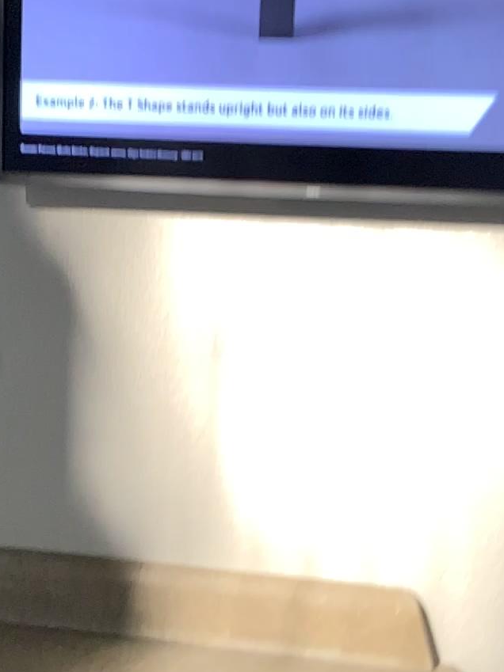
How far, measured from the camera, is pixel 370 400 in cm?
256

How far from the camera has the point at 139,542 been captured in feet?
8.76

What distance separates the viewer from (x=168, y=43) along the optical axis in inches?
94.2

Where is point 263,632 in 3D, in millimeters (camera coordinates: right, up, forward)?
(23, -602, 2607)

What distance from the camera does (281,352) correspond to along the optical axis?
2.57m

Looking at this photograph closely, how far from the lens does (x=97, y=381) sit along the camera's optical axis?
8.58 feet

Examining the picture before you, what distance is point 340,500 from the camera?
2.61 metres

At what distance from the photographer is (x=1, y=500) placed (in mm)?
2686

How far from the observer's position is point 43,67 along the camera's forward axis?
7.96 feet

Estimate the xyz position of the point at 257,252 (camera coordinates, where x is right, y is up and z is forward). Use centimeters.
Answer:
(1, 17, 254)

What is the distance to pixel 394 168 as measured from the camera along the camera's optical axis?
2382 millimetres
